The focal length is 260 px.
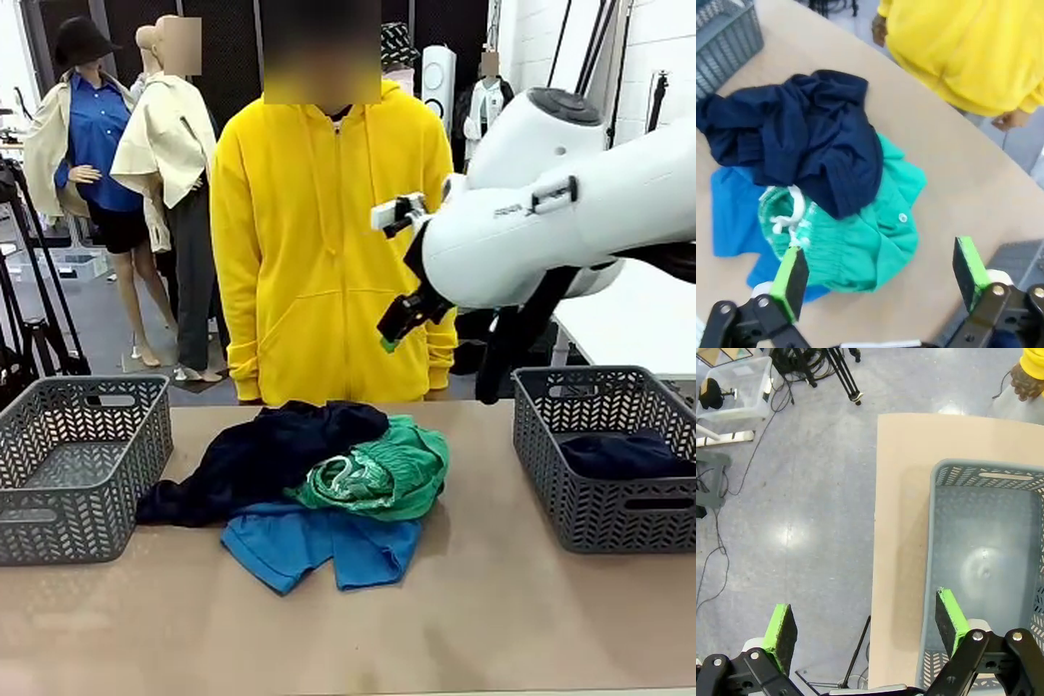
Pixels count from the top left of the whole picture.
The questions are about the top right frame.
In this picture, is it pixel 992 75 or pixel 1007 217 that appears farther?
pixel 992 75

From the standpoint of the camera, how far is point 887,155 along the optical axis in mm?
351

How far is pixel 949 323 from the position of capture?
36.7 cm

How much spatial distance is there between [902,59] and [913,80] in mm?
171

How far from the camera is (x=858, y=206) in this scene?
0.302m

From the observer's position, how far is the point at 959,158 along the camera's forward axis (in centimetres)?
44.4

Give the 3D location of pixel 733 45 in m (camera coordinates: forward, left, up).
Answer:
(0.388, 0.247, 0.227)

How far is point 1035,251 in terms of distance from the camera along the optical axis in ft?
0.982

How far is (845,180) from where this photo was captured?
0.981ft

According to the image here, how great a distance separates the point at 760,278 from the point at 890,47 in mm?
577

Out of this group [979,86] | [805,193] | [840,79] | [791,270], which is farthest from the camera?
[979,86]

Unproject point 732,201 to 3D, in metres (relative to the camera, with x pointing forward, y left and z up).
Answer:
(0.389, 0.224, -0.042)

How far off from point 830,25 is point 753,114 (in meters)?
0.282

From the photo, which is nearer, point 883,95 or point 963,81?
point 883,95

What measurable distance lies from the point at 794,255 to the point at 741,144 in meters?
0.292

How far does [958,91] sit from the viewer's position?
1.828 feet

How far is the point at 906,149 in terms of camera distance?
17.35 inches

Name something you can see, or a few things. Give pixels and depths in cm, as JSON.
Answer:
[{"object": "white drawstring", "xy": [798, 199], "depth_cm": 32.5}, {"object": "navy garment", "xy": [807, 138], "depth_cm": 33.3}, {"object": "blue shirt", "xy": [731, 217], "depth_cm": 38.5}, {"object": "green shorts", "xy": [871, 240], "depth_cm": 29.8}]
